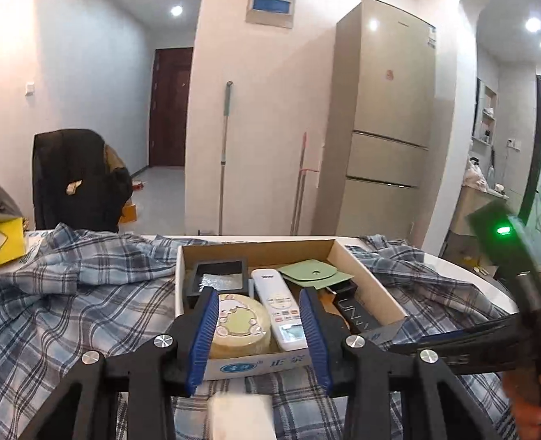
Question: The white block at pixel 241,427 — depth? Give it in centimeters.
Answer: 13 cm

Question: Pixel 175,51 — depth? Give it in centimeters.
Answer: 335 cm

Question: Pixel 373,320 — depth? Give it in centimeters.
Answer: 26 cm

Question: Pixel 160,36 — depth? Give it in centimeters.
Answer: 316 cm

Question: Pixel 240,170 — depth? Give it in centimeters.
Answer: 168 cm

